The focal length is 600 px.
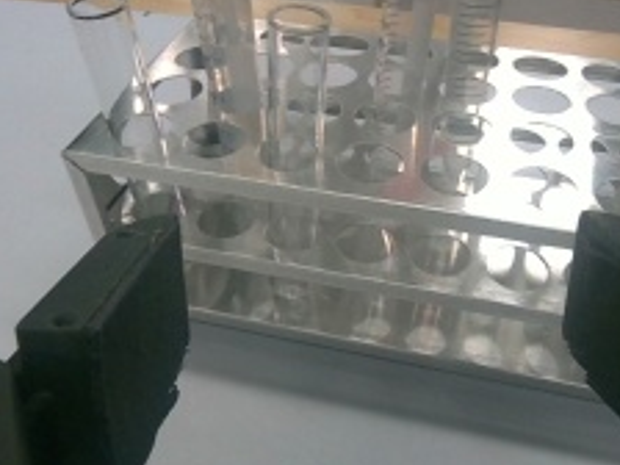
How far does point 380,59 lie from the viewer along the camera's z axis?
0.642 ft

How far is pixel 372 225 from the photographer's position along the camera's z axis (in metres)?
0.170

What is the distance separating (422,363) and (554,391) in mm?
43

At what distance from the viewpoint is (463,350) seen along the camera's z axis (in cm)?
18.5

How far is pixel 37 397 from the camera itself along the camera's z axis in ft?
0.231

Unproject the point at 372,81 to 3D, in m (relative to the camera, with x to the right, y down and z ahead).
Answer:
(0.021, -0.049, 0.200)

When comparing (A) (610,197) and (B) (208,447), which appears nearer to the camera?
(A) (610,197)

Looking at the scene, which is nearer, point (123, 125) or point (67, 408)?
point (67, 408)

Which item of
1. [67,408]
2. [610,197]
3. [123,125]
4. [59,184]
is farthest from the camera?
[59,184]

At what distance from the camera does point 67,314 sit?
0.072m

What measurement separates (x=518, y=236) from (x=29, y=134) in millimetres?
263

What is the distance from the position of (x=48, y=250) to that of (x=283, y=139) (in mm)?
132

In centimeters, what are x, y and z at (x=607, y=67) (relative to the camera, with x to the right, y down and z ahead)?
(10.6, -5.8, 21.1)

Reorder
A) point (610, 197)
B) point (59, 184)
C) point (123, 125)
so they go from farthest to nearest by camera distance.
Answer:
1. point (59, 184)
2. point (123, 125)
3. point (610, 197)

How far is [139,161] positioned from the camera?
0.172m

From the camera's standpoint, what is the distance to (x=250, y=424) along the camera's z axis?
188 mm

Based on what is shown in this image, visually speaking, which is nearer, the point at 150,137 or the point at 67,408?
the point at 67,408

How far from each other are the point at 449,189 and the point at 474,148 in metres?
0.021

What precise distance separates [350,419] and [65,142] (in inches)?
8.27

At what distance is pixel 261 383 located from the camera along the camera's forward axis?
0.656ft

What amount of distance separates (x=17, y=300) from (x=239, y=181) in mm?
119

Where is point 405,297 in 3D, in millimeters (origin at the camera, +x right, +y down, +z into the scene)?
(28, 19, 174)

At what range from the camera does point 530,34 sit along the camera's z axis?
1.450 ft
